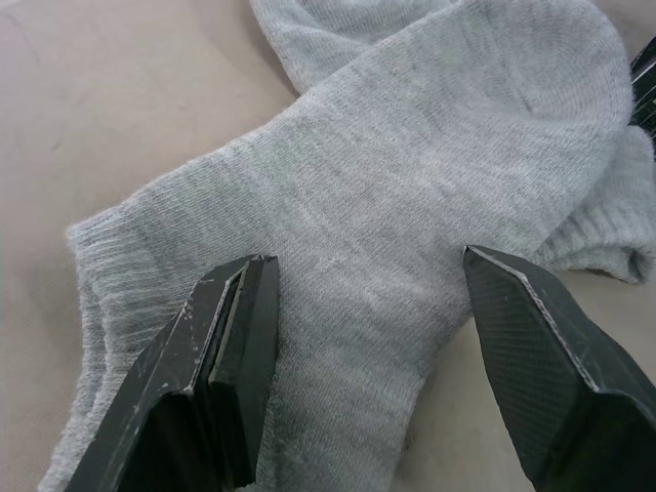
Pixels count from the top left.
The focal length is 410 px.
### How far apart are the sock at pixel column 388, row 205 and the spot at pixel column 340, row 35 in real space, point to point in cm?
6.4 cm.

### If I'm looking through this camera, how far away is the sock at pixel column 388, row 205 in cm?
10.8 cm.

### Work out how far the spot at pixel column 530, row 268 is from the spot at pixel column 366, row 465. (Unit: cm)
5.3 cm.

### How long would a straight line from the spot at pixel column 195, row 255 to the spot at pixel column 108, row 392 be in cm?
3.3 cm.

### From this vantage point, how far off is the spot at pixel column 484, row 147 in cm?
11.9 cm.

